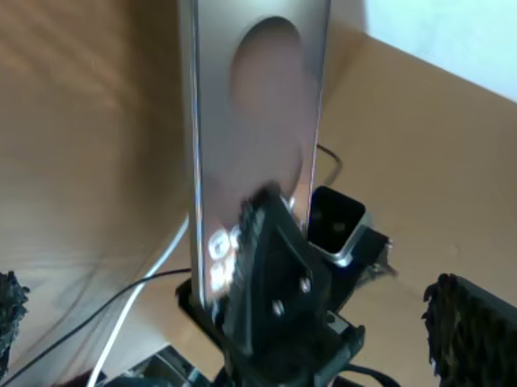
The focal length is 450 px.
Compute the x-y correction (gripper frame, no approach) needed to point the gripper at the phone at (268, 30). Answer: 0.018 m right / 0.031 m up
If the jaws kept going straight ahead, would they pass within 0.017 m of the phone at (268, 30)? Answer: no
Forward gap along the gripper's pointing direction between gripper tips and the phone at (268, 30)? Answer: 0.121 m
